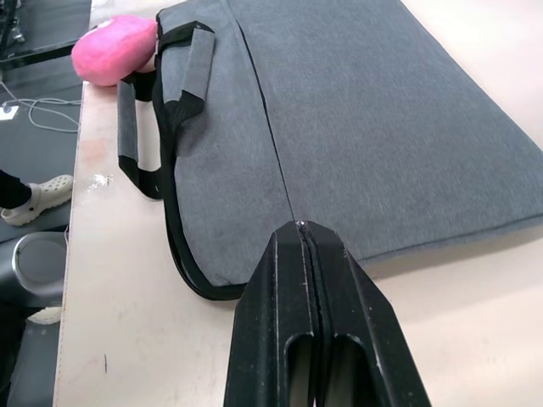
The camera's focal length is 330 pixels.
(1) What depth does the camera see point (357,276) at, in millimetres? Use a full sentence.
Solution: Looking through the camera, point (357,276) is about 69 millimetres away.
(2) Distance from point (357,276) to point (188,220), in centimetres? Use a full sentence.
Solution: As the crow flies, point (188,220) to point (357,276) is 16.2 centimetres.
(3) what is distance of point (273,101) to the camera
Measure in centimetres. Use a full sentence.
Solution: Measured from the camera, point (273,101) is 25.8 centimetres away.
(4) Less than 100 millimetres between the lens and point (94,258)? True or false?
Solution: False
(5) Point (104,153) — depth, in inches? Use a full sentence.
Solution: Seen from the camera, point (104,153) lies at a depth of 11.9 inches.
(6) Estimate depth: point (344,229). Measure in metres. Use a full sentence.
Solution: From the lens, point (344,229) is about 0.199 metres away.
